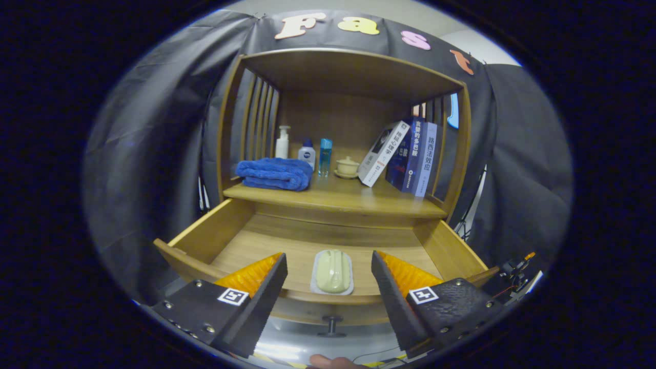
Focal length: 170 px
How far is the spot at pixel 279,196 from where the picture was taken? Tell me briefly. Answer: Roughly 0.350 meters.
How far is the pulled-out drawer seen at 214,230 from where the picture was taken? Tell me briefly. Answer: Roughly 0.268 meters.
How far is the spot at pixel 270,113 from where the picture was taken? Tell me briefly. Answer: Roughly 0.532 meters.
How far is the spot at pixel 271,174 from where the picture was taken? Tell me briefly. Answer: Roughly 0.359 meters.
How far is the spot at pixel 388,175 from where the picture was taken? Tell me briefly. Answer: Roughly 0.613 meters.
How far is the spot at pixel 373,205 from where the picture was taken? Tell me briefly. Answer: Roughly 0.357 meters.
